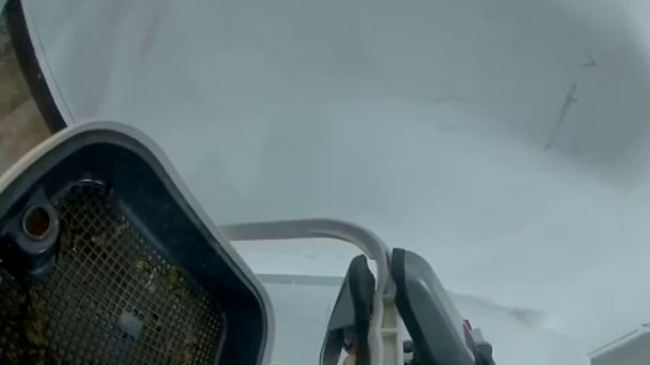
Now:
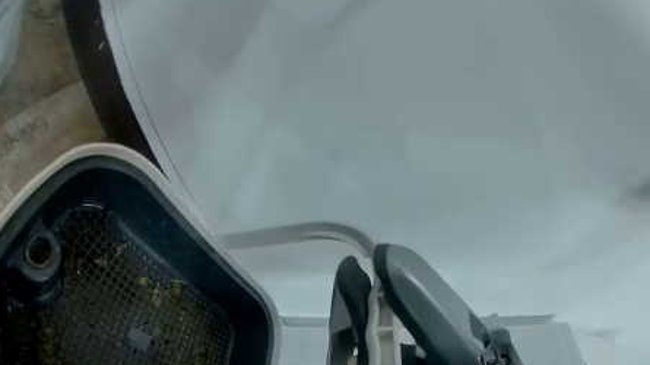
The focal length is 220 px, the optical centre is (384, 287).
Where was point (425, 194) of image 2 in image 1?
[240, 159]
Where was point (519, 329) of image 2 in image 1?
hidden
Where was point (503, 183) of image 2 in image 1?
[295, 139]
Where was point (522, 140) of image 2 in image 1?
[292, 97]
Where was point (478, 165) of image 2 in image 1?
[266, 128]
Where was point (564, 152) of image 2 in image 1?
[341, 97]
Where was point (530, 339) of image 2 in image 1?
hidden
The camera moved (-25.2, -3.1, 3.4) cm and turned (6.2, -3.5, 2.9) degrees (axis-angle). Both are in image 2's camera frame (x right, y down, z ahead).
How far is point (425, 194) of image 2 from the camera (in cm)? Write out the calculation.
Same point in image 1: (240, 159)
Lens distortion: too large to triangulate
Estimated depth ≈ 25.8 cm
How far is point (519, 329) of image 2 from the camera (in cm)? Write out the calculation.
Same point in image 1: hidden, so can't triangulate
Estimated depth ≈ 47.2 cm
